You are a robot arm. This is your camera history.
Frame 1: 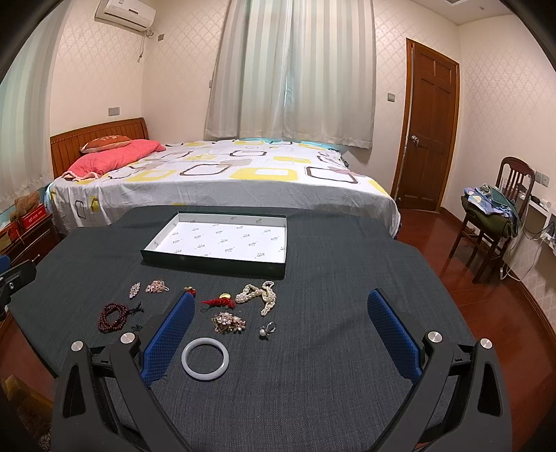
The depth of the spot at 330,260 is 0.470 meters.
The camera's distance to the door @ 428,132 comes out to 1.738 meters.
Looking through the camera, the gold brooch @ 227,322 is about 0.297 meters away.
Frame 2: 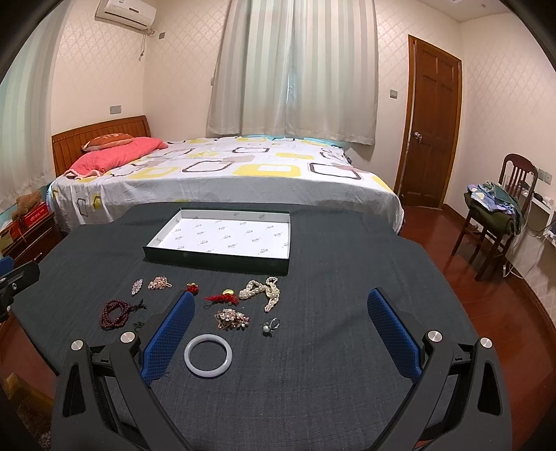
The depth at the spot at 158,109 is 1.811 meters.
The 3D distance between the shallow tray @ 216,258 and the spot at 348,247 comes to 0.307 meters.
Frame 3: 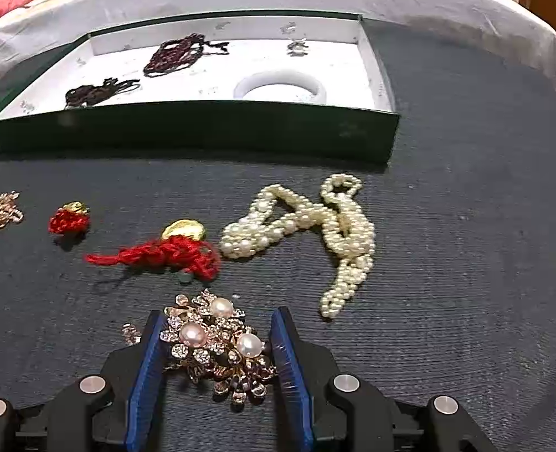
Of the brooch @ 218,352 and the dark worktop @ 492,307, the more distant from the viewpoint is the dark worktop.
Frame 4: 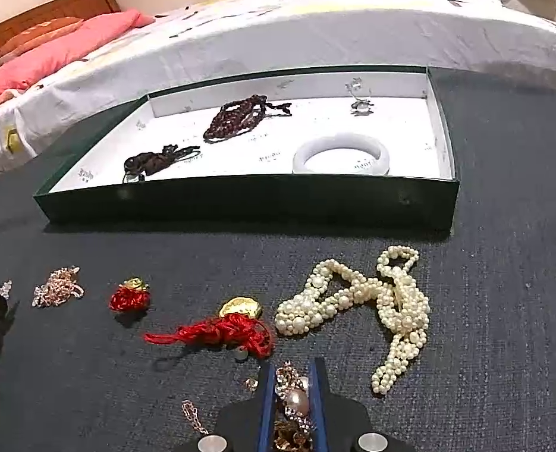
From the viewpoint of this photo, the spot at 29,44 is 1.082 meters away.
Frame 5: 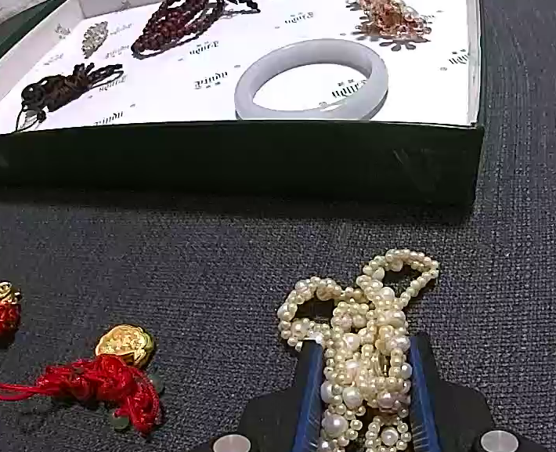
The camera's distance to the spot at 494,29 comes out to 0.229 meters.
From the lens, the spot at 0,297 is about 0.169 meters away.
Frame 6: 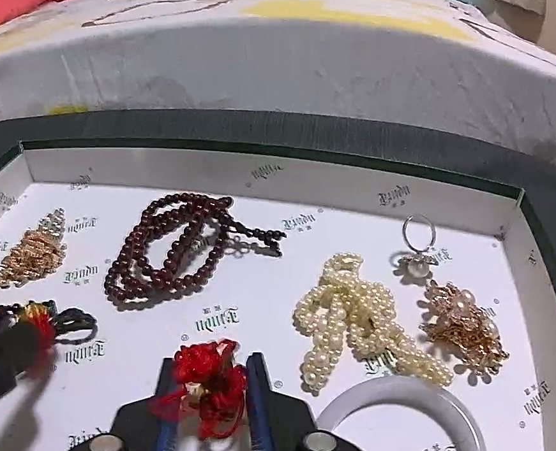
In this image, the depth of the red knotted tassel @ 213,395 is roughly 0.108 meters.
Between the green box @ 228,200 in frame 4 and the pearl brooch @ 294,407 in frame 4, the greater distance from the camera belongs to the green box.
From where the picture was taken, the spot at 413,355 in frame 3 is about 0.122 meters away.
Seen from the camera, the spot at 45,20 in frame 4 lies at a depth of 1.437 meters.
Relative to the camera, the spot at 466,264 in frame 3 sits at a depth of 0.149 meters.
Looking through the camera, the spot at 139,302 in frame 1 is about 0.319 meters away.
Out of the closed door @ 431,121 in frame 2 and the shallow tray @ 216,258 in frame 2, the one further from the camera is the closed door.
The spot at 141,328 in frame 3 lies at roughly 0.130 meters from the camera.
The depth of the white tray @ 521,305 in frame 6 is 0.172 meters.
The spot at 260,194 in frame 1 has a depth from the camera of 0.736 meters.
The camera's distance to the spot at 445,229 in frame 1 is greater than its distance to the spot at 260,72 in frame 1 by 0.276 meters.
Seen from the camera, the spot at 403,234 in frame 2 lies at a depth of 1.628 meters.
